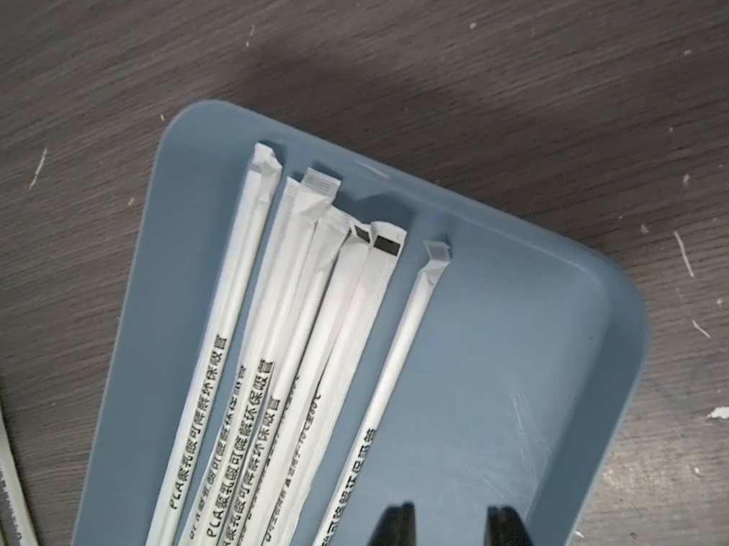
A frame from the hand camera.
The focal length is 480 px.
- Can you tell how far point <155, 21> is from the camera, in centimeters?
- 24.7 cm.
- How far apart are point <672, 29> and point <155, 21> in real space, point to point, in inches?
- 8.9 in
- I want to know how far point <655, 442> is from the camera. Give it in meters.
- Somewhere near 0.165 m.
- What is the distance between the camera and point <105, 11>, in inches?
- 10.2 in.
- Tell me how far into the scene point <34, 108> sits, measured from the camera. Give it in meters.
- Maybe 0.291 m.
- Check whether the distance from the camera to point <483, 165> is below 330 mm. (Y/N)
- Y
